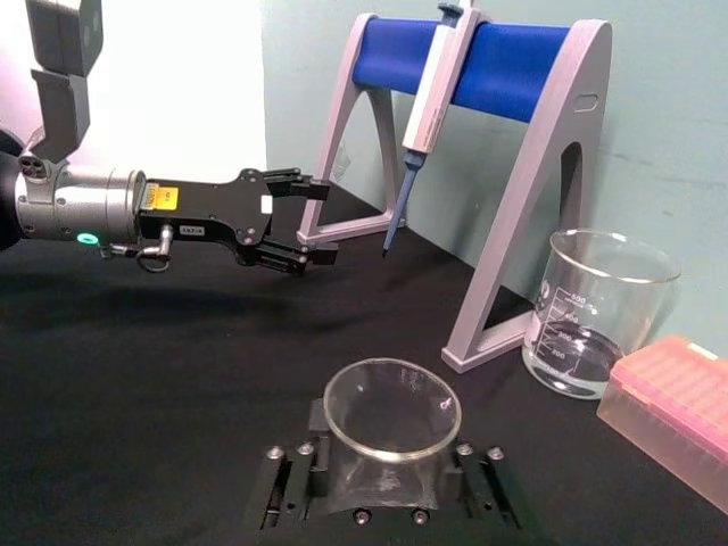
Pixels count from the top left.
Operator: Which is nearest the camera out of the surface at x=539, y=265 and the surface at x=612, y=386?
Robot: The surface at x=612, y=386 is closest.
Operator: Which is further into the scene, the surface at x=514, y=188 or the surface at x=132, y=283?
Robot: That would be the surface at x=132, y=283.
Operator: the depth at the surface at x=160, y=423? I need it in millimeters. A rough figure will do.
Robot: Roughly 318mm from the viewpoint.
